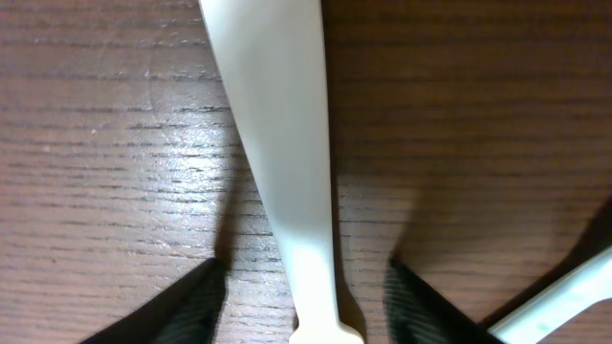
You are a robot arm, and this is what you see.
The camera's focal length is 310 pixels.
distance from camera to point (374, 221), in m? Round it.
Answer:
0.09
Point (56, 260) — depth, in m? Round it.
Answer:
0.10
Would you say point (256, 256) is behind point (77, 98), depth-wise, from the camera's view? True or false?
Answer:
True.
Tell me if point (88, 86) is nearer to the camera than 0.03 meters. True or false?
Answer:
False.
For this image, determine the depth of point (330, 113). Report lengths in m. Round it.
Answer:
0.07
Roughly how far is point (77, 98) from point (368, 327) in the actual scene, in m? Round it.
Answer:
0.11
